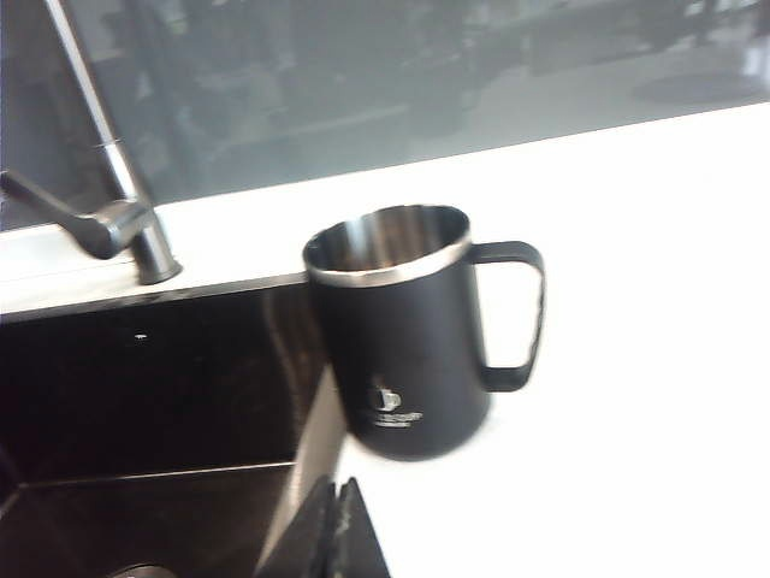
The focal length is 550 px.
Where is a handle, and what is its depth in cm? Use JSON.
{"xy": [511, 252], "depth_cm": 24.7}
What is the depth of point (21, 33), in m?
0.543
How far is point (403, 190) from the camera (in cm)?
58.7
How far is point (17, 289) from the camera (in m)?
0.627
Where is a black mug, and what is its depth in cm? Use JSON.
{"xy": [391, 276], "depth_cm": 22.5}
